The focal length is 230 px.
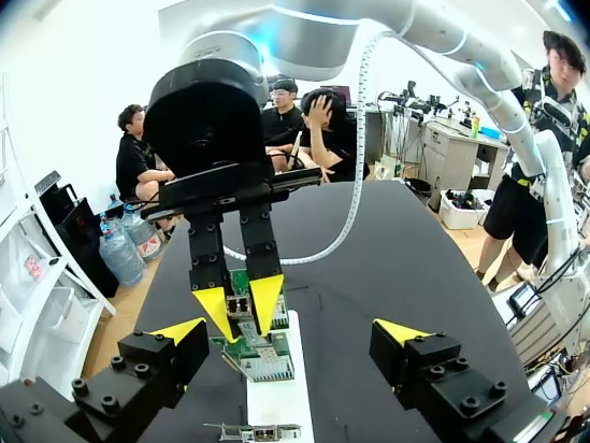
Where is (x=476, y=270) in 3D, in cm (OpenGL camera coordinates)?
(130.1, -31.4, -120.1)

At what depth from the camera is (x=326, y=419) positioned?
19.8 centimetres

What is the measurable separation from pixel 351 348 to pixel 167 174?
156.9 cm

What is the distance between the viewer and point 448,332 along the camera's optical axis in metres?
0.271

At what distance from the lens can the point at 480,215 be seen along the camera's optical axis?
146.0 centimetres

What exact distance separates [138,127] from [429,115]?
2433 millimetres

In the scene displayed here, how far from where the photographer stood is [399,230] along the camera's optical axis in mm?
482

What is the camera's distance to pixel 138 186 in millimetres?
1336

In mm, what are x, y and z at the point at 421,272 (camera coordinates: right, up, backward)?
(245, -94, -380)

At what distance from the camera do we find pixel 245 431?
9.8 cm

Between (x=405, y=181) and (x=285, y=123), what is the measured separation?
111.9 cm

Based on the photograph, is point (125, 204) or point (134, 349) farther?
point (125, 204)

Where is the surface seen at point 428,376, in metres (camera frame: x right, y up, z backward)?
(0.044, -0.049, -0.051)

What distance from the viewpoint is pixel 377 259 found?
418mm

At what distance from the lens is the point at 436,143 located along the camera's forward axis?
1.580 metres

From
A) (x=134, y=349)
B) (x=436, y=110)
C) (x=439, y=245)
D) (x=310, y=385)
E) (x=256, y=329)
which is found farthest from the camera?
(x=436, y=110)

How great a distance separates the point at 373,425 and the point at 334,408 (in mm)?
59

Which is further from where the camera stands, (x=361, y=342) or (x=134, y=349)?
(x=361, y=342)

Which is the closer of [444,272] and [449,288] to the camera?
[449,288]

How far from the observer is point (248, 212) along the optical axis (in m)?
0.166

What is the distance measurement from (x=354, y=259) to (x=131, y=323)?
4.772 feet

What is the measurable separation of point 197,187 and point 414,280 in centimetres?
38.5

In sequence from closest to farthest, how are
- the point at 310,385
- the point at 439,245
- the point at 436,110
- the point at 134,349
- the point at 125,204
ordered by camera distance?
the point at 134,349 → the point at 310,385 → the point at 439,245 → the point at 125,204 → the point at 436,110
